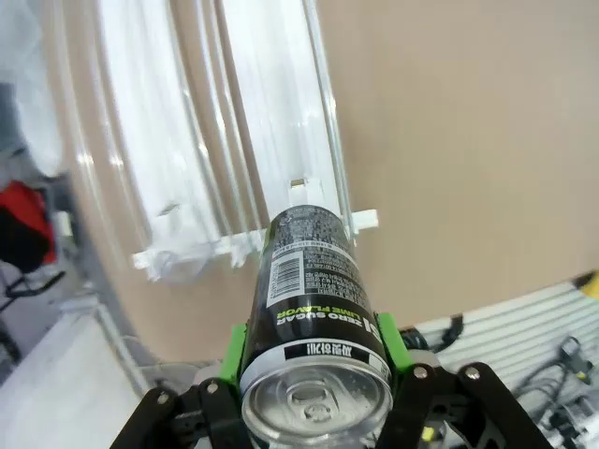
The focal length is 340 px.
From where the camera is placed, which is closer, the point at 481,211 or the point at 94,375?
the point at 481,211

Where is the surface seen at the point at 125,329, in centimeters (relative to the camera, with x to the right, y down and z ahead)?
(-88.3, 43.0, 145.9)

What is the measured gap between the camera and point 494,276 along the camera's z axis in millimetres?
347

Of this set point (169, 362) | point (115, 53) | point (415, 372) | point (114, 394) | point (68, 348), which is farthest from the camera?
point (114, 394)

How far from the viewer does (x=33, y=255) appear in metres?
1.051

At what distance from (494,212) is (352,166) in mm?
161

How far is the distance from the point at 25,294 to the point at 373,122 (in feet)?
5.515

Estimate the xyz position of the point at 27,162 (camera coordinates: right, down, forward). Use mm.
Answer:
(-1250, -357, 1122)

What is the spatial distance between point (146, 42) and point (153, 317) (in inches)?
11.46

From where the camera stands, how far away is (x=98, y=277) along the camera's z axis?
1359 millimetres

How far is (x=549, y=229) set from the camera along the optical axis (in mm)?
326

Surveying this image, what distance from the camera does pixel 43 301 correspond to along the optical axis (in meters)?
1.420

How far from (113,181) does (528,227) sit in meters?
0.442

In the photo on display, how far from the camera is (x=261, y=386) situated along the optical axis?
10.4 cm

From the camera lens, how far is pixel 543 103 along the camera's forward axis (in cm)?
26.9

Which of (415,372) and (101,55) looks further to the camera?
(101,55)

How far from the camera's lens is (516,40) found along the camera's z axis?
0.244m

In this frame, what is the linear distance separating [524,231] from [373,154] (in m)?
0.199

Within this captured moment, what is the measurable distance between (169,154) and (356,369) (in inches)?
10.10

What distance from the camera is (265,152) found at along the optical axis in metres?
0.283

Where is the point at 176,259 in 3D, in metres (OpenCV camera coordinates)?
(-0.125, 0.017, 0.308)

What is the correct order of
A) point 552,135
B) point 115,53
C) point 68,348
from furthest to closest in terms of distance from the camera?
1. point 68,348
2. point 552,135
3. point 115,53
